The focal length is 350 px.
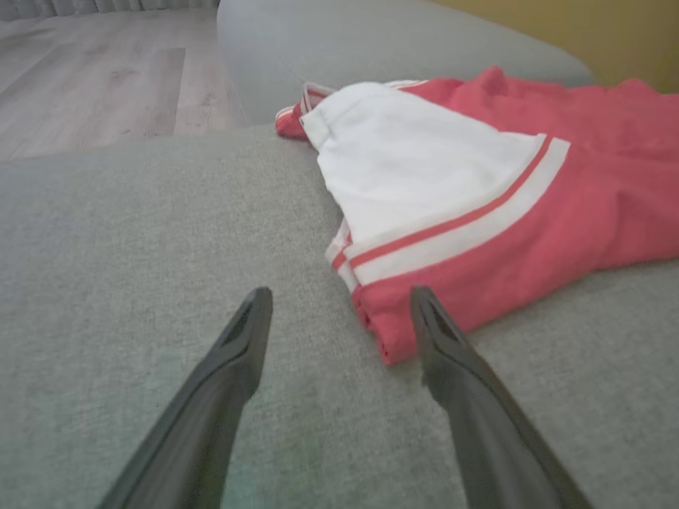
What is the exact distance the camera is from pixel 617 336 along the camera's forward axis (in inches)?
4.78

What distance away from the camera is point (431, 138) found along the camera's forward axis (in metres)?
0.173

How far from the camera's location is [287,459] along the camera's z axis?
0.091 m

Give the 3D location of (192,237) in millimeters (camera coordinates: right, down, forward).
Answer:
(-67, -8, 157)

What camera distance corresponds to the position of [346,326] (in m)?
0.122

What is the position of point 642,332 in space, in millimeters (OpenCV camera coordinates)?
(113, 29, 123)

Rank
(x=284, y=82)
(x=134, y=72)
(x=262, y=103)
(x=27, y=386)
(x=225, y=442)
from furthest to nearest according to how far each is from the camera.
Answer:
(x=134, y=72) > (x=262, y=103) > (x=284, y=82) > (x=27, y=386) > (x=225, y=442)

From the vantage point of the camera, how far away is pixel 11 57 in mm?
1687

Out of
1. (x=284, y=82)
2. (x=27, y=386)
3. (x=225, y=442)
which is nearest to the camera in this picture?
(x=225, y=442)

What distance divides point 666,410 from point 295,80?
20.51 inches

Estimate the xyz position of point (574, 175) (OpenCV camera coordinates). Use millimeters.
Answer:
(110, -37, 161)

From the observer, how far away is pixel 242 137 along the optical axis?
9.80 inches

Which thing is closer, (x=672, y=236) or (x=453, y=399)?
(x=453, y=399)

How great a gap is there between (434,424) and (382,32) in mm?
628

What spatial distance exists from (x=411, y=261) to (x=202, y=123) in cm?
119.7

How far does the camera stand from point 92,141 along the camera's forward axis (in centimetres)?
102.8

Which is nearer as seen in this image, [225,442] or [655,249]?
[225,442]

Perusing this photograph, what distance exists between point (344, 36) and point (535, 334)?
58.7 centimetres

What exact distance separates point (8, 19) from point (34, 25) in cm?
44.6

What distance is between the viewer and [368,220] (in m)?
0.139

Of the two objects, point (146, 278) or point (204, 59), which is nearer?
point (146, 278)

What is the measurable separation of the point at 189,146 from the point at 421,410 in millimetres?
223

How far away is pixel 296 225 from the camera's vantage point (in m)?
0.164
